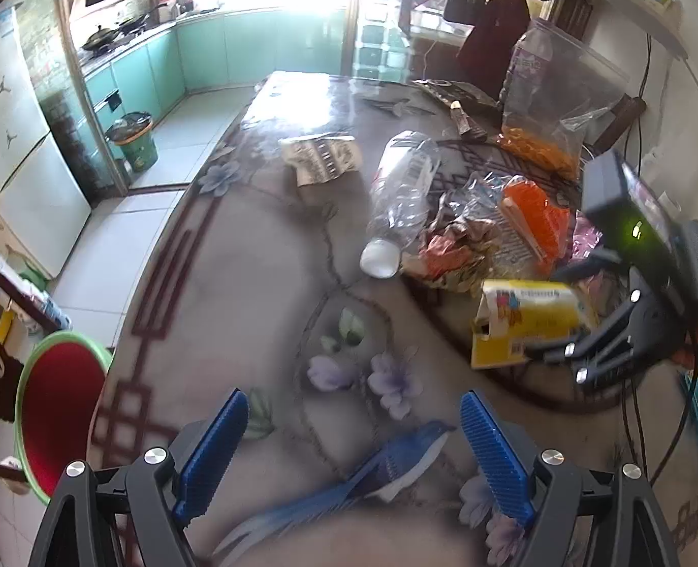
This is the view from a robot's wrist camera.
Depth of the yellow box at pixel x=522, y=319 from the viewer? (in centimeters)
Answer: 21.2 centimetres
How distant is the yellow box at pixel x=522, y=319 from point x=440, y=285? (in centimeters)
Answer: 7.6 centimetres
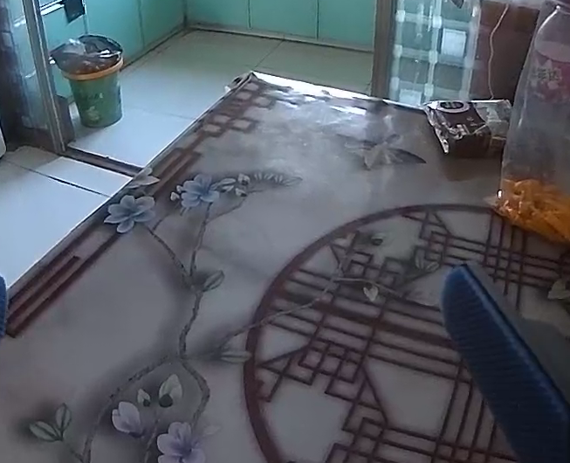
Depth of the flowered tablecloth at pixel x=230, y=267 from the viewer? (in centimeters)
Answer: 55.3 centimetres
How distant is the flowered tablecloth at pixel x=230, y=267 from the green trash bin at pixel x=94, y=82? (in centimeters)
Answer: 176.2 centimetres
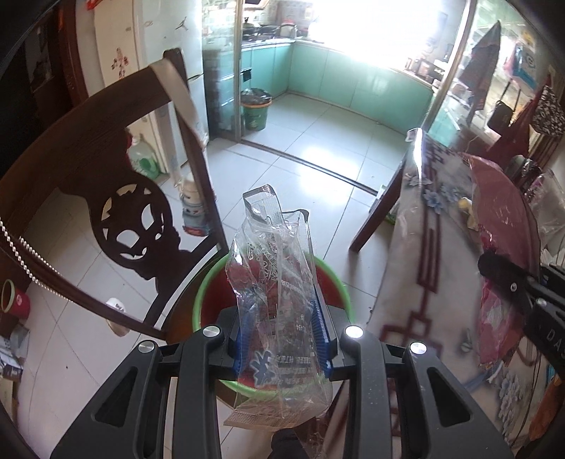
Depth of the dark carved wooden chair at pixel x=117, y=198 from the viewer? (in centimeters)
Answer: 27.8 centimetres
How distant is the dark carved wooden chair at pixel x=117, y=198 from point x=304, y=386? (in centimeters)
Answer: 37.1 centimetres
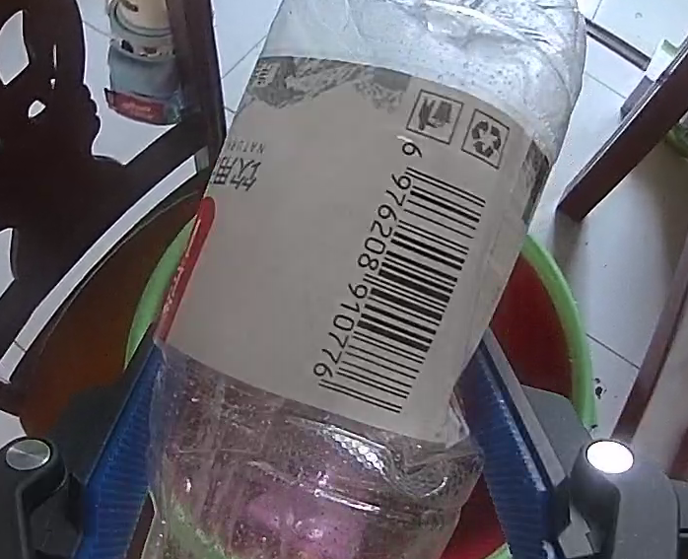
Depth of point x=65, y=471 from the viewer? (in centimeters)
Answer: 7.7 centimetres
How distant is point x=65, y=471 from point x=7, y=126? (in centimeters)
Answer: 35.6 centimetres
